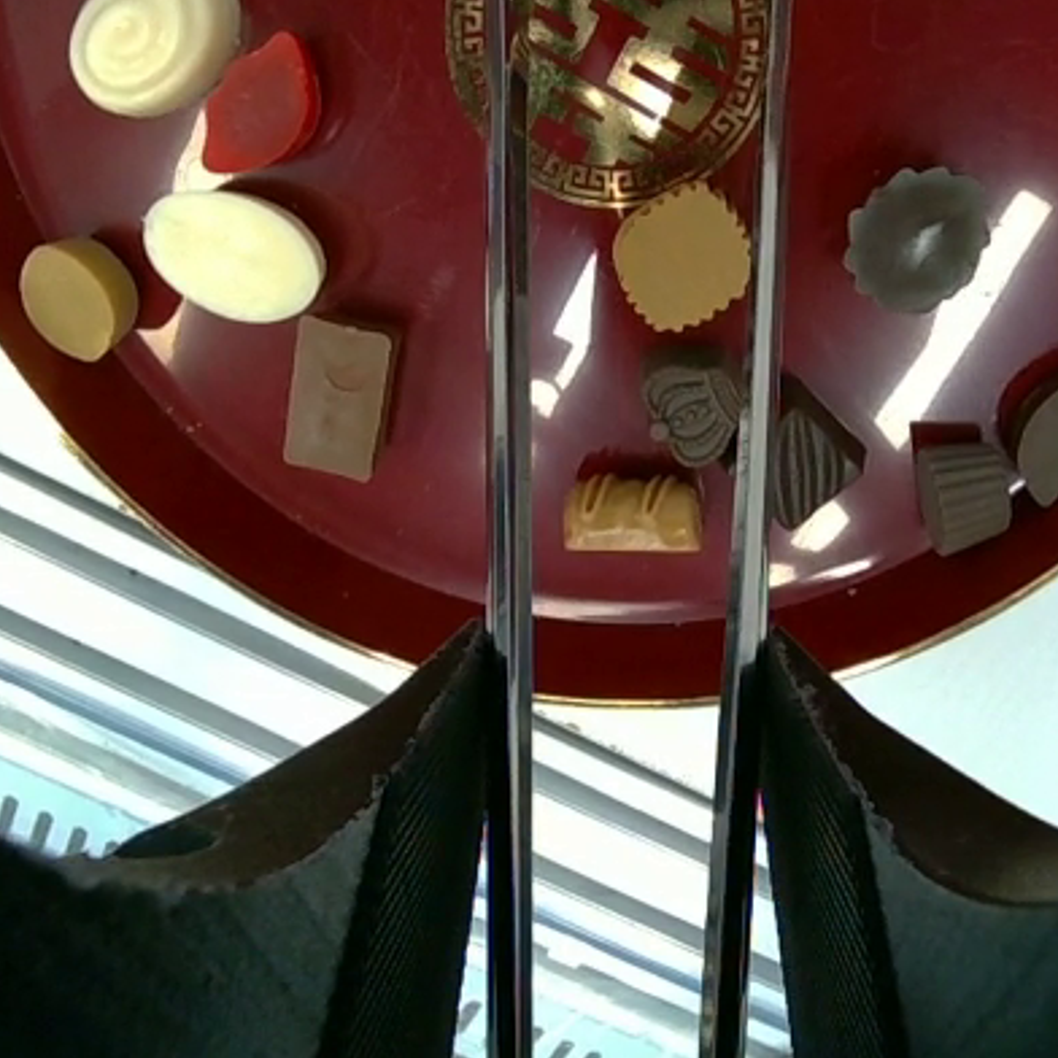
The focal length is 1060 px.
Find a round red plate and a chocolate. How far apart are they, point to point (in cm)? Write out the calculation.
Round red plate: at (991, 25), depth ≈ 21.5 cm
Chocolate: at (344, 363), depth ≈ 23.6 cm
Difference in the image plane ≈ 15.3 cm
Depth difference = 23.6 - 21.5 = 2.1 cm
Total distance = sqrt(difference in the image plane^2 + depth difference^2) = sqrt(15.3^2 + 2.1^2) = 15.4 cm
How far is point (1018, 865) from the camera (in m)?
0.070
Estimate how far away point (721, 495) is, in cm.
25.5
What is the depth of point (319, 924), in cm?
6.1
